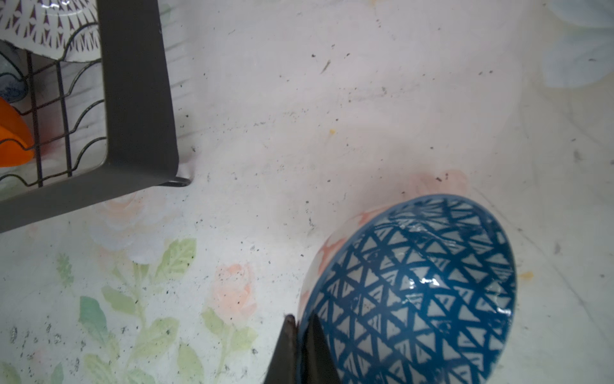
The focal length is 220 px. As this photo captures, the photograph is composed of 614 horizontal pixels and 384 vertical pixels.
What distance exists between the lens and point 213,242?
0.628 ft

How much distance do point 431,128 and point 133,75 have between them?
8.26 inches

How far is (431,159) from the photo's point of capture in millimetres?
154

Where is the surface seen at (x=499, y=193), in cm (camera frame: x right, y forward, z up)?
(13.2, 14.4, 0.4)

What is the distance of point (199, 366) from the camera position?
7.46 inches

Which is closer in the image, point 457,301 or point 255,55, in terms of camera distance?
point 457,301

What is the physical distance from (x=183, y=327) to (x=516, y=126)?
298 millimetres

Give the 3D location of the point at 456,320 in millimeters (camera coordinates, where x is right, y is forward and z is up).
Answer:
(84, 115, -60)

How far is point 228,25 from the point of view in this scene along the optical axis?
0.646ft

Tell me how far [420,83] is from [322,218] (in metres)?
0.12

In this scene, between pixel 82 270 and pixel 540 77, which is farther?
pixel 82 270

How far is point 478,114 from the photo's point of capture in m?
0.15

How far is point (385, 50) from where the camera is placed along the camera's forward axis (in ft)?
0.54

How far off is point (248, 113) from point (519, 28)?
20.1cm

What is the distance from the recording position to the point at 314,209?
0.17 metres

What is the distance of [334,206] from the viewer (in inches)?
6.63

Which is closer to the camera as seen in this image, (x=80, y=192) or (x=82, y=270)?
(x=80, y=192)

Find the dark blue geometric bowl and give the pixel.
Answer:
(415, 292)
